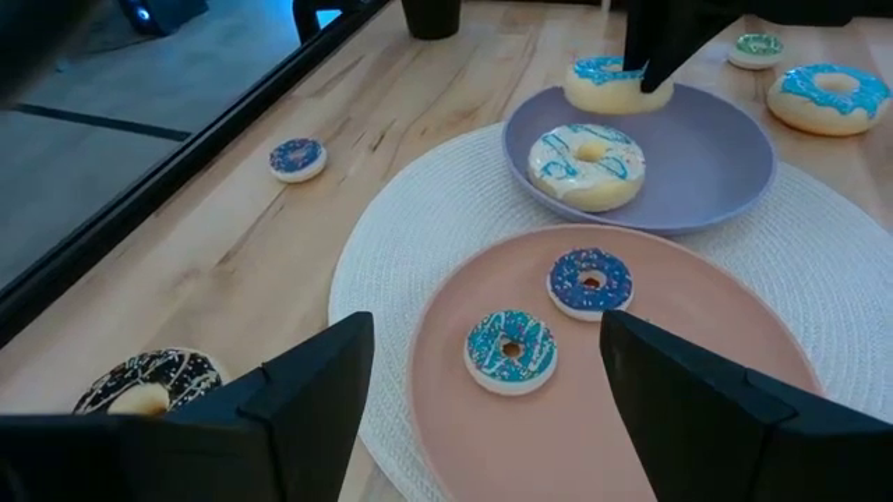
### Does a tool sliding straight from the blue-iced donut at pixel (509, 342) to the small blue donut at pixel (869, 95) move toward the image's left edge?
a. no b. yes
a

### Suppose a cable pulls the small blue donut at pixel (869, 95) and the blue-iced donut at pixel (509, 342) toward the lens at the same speed. Does the blue-iced donut at pixel (509, 342) arrive first?
a. yes b. no
a

### Suppose one were moved onto the camera's line of sight to the other, both keeping their distances. Which of the small blue donut at pixel (869, 95) or the blue-iced donut at pixel (509, 342) would be blocked?
a. the blue-iced donut b. the small blue donut
b

